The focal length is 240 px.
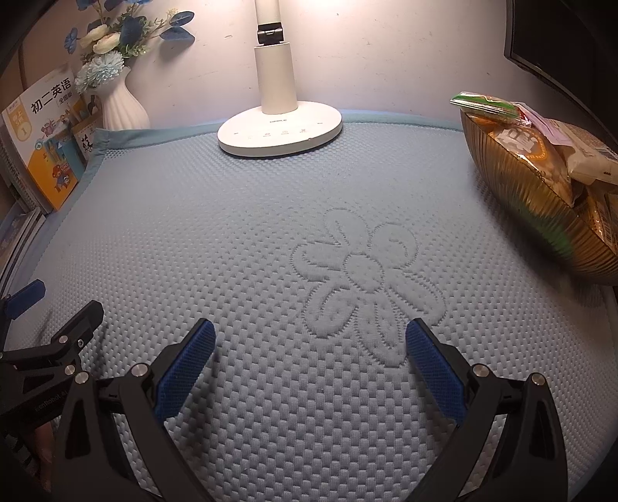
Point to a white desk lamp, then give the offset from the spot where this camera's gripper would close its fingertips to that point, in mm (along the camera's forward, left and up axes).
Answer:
(277, 131), offset (109, 36, 173)

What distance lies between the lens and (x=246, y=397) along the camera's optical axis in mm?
101

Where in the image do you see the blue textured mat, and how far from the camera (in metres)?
(231,216), 0.179 metres

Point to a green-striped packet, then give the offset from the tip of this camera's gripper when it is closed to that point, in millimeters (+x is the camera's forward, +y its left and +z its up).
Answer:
(486,106), offset (-16, -130, 145)

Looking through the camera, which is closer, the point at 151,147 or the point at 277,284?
the point at 277,284

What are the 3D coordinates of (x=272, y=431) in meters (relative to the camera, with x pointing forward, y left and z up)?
(0.090, 0.017, -0.084)

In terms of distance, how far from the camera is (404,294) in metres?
0.131

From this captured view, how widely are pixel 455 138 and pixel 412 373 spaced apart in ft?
0.986

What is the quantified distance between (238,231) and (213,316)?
0.067 m

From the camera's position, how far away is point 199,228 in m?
0.175

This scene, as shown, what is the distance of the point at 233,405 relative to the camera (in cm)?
9.8

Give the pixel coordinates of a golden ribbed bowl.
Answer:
(514, 182)

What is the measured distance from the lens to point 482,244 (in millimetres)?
147

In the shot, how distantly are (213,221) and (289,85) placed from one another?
0.209 m

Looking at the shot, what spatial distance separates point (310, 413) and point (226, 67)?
17.44 inches

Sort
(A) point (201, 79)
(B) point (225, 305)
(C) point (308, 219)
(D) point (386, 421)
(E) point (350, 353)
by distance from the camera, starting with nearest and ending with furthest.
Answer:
(D) point (386, 421) < (E) point (350, 353) < (B) point (225, 305) < (C) point (308, 219) < (A) point (201, 79)

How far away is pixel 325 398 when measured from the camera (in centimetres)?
10.0

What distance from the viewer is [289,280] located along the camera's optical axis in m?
0.142

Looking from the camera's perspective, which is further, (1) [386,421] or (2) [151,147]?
(2) [151,147]

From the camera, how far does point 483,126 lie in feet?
0.419

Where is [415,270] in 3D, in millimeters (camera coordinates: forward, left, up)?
(140, -67, -10)
